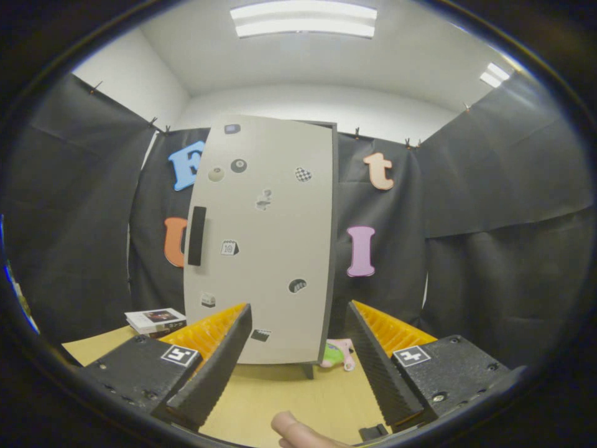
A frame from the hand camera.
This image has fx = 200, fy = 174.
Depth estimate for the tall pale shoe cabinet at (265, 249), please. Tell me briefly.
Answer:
Roughly 47.1 centimeters.
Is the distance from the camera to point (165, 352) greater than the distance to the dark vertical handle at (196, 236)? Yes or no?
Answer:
no
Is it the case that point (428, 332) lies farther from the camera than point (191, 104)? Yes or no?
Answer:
no
